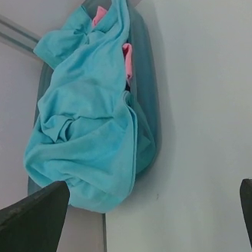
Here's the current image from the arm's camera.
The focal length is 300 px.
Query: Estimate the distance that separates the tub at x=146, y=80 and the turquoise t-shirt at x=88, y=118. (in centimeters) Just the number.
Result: 10.4
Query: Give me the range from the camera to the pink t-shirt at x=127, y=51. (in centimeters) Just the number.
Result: 37.7
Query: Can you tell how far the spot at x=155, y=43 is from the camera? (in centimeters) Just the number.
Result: 48.6
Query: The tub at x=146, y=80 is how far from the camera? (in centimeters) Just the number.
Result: 41.6
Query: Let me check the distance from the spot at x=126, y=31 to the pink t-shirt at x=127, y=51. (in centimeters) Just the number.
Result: 2.7
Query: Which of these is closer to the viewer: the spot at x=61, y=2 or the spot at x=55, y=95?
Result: spot at x=55, y=95
